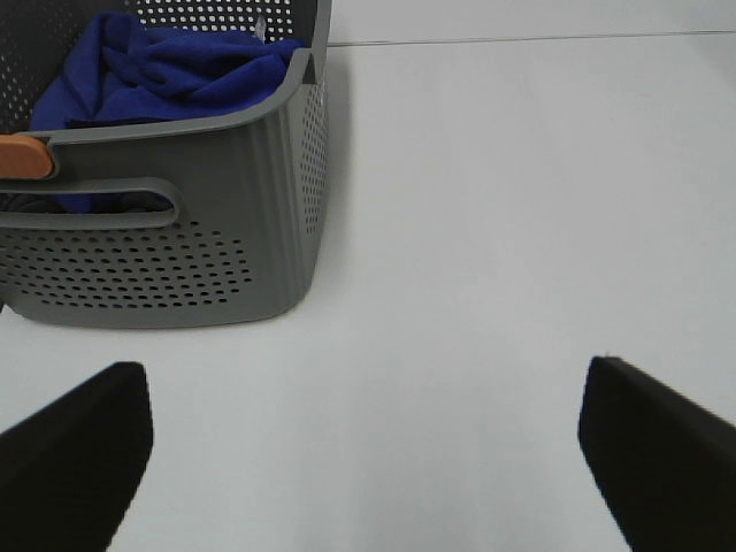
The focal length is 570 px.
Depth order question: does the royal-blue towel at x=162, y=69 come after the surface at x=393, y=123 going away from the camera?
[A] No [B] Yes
[A]
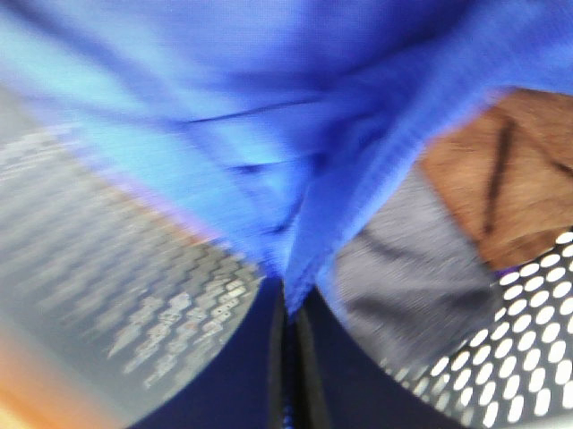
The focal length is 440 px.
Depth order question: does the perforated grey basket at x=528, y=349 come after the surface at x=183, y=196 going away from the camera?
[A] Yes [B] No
[B]
